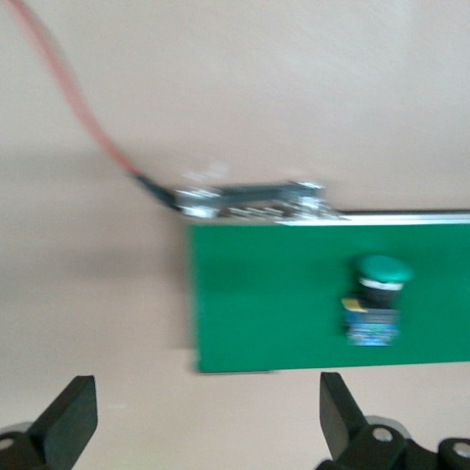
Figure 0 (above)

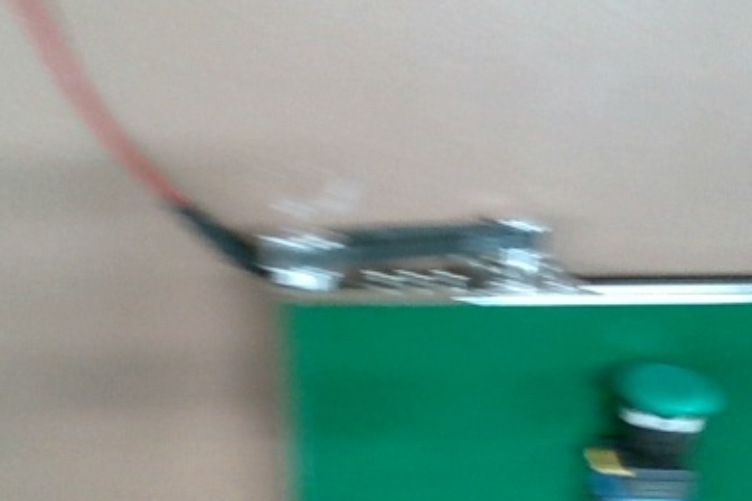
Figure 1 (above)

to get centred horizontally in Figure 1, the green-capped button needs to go left.
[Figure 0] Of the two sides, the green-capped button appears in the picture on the right.
